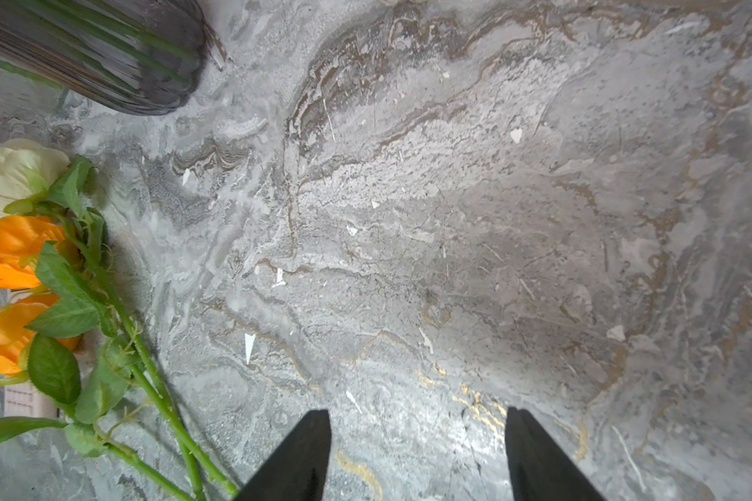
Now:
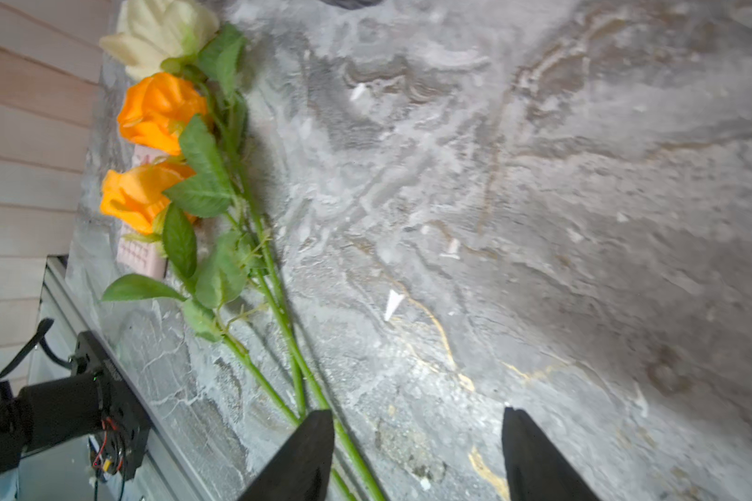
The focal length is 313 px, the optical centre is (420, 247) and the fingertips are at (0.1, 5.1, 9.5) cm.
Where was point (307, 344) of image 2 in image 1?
[193, 419]
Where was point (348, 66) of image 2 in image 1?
[174, 159]
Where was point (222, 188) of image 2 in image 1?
[85, 302]
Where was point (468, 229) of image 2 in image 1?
[285, 256]
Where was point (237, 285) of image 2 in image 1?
[119, 390]
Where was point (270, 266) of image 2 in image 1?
[145, 357]
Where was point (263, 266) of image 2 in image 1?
[138, 360]
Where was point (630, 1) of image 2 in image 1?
[337, 53]
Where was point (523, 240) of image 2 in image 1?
[322, 249]
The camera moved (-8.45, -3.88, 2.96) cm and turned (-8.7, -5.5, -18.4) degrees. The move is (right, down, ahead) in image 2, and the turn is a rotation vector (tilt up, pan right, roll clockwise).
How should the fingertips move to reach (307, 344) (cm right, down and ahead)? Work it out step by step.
In image 1: (193, 419)
Lens distortion: small
Without the rotation = (193, 419) rotated by (8.7, 5.5, 18.4) degrees = (215, 289)
Shift in x = 215 - 307 = -92 px
Pixels from centre = 215 - 420 = -205 px
Depth = (focal length * move right - pixels from centre * move ahead) / shift = (313 * (-8.45) - (-205) * 2.96) / (-92) = (-2644.85 - (-606.8)) / (-92) = -2038.05 / (-92) = 22.2 cm
Right of the camera: about -7.9 cm
Down from the camera: about 6.4 cm
Offset = (right, down, depth) - fingertips = (-7.9, 6.4, 22.2) - (0.1, 5.1, 9.5) = (-8.0, 1.3, 12.7) cm
Would closing now pinch that exact spot? no
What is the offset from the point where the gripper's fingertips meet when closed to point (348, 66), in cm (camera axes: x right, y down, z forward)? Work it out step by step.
In image 1: (174, 159)
Lens distortion: small
Without the rotation = (174, 159) rotated by (8.7, 5.5, 18.4) degrees = (250, 42)
Shift in x = 250 - 348 = -98 px
Pixels from centre = 250 - 420 = -170 px
Depth = (focal length * move right - pixels from centre * move ahead) / shift = (313 * (-8.45) - (-170) * 2.96) / (-98) = (-2644.85 - (-503.2)) / (-98) = -2141.65 / (-98) = 21.9 cm
Right of the camera: about -5.0 cm
Down from the camera: about -11.9 cm
Offset = (right, down, depth) - fingertips = (-5.0, -11.9, 21.9) - (0.1, 5.1, 9.5) = (-5.1, -17.0, 12.4) cm
Would closing now pinch that exact spot? no
